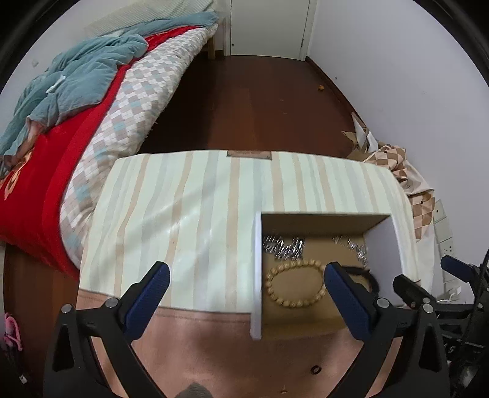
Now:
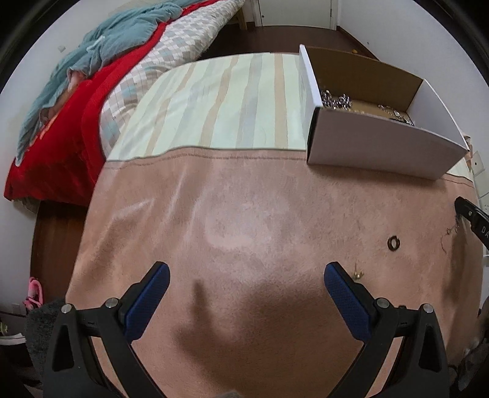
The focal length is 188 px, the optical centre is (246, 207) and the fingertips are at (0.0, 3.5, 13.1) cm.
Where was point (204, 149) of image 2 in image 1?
[167, 308]
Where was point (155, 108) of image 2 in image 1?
[112, 232]
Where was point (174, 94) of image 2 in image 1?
[128, 215]
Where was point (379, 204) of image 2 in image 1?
[308, 347]
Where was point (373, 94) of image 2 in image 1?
[328, 229]
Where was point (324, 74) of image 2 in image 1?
[277, 226]
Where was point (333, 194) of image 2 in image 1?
[271, 348]
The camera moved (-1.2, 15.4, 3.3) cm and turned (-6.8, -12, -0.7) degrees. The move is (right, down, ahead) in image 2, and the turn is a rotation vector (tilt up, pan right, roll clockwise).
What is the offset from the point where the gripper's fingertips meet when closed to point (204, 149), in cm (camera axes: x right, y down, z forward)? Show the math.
Same point in image 1: (167, 308)
Lens distortion: too large to triangulate
Estimated depth ≈ 18.3 cm
Right of the camera ≈ -4.2 cm
Down from the camera ≈ -6.0 cm
From the fingertips = (right, down, depth) − fingertips = (-4.2, -6.0, 18.3) − (0.0, 3.5, 13.1) = (-4.2, -9.5, 5.2) cm
Between the fingers? no
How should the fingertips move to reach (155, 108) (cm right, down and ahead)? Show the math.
Same point in image 1: (112, 232)
Lens distortion: too large to triangulate
Estimated depth ≈ 22.7 cm
Right of the camera ≈ -13.5 cm
Down from the camera ≈ -14.8 cm
From the fingertips = (right, down, depth) − fingertips = (-13.5, -14.8, 22.7) − (0.0, 3.5, 13.1) = (-13.5, -18.3, 9.6) cm
Between the fingers? no
